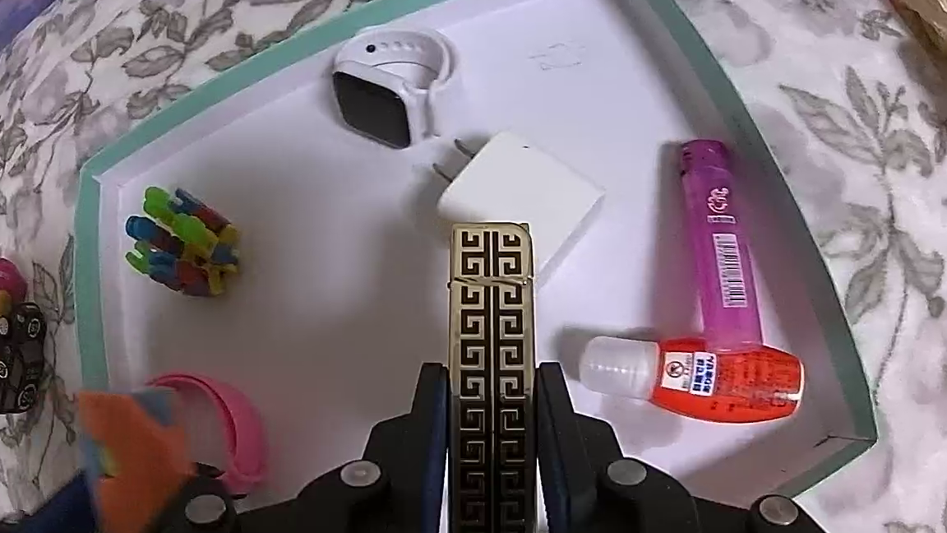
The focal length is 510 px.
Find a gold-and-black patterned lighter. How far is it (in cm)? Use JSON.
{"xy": [493, 416], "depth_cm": 11.1}
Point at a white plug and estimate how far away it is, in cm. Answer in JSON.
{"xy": [511, 178], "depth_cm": 16.3}
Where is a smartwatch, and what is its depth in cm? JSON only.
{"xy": [393, 78], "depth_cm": 17.3}
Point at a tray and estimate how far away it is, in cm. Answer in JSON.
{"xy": [579, 56], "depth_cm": 20.3}
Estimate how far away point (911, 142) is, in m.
0.172
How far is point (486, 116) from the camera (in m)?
0.202
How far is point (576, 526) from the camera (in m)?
0.070
